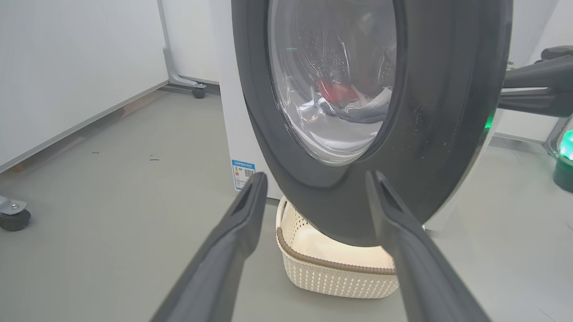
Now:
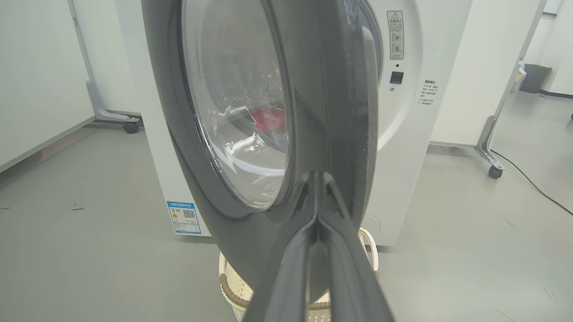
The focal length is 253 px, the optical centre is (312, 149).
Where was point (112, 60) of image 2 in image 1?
[187, 28]
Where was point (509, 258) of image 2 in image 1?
[564, 263]
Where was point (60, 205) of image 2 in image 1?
[141, 154]
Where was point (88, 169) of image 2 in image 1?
[163, 126]
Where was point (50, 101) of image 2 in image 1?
[134, 64]
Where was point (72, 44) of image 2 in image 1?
[154, 12]
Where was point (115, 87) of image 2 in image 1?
[187, 55]
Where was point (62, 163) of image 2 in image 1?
[141, 119]
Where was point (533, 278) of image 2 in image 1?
out of view
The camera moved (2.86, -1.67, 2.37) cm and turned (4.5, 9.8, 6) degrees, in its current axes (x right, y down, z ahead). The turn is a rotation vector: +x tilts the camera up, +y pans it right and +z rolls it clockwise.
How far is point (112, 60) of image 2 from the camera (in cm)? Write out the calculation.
Match in image 1: (187, 28)
Lens distortion: too large to triangulate
Depth by eye ~ 101.7 cm
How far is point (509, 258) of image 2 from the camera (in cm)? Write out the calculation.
Match in image 1: (564, 263)
Lens distortion: too large to triangulate
Depth by eye ~ 68.8 cm
